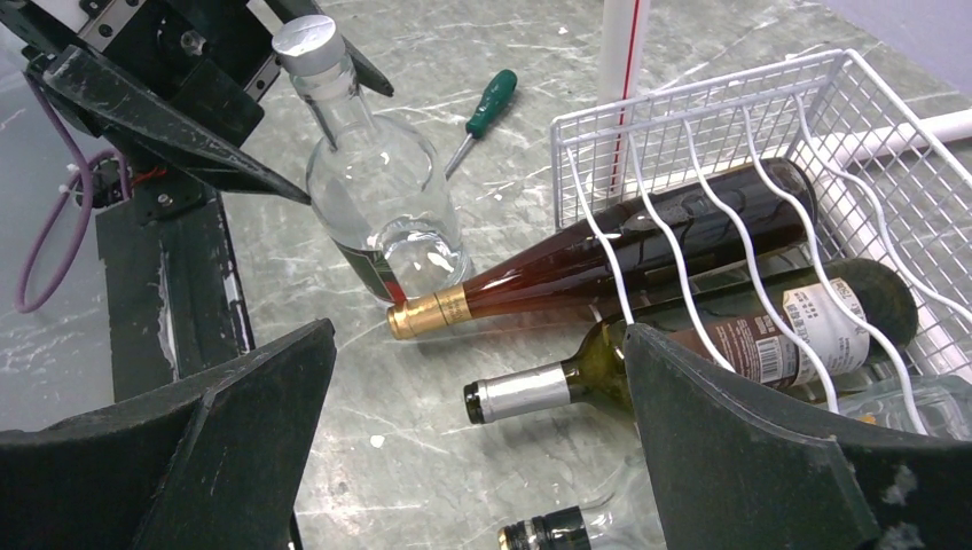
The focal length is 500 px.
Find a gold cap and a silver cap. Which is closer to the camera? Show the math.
Gold cap: at (423, 314), depth ≈ 37.6 cm
Silver cap: at (308, 42), depth ≈ 23.7 cm
Compare the depths: 23.7 < 37.6
Answer: silver cap
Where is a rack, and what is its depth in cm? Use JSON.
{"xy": [808, 109], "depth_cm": 34.6}
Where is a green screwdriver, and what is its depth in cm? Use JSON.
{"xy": [498, 92], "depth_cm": 52.1}
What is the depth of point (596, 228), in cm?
31.6
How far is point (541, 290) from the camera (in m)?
0.369
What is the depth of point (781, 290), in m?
0.317
